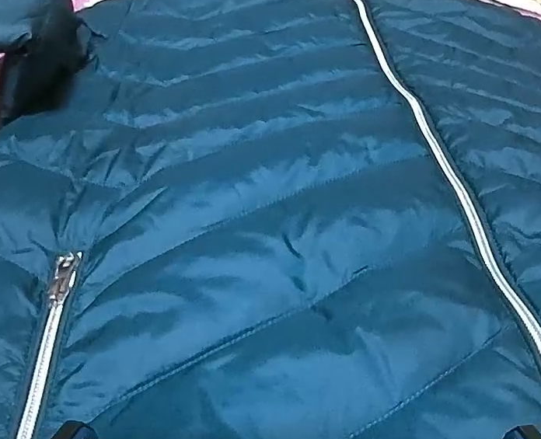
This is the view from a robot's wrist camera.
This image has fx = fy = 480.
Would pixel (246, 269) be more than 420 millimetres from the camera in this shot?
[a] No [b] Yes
[a] No
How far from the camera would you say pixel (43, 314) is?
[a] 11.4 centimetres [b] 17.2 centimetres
[b] 17.2 centimetres
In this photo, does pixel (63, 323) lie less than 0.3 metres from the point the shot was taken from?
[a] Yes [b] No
[a] Yes
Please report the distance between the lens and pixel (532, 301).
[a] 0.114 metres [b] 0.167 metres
[b] 0.167 metres
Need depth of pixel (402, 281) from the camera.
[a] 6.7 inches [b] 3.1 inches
[a] 6.7 inches
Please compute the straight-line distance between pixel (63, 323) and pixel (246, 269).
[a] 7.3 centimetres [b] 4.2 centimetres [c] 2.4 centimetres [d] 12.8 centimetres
[a] 7.3 centimetres
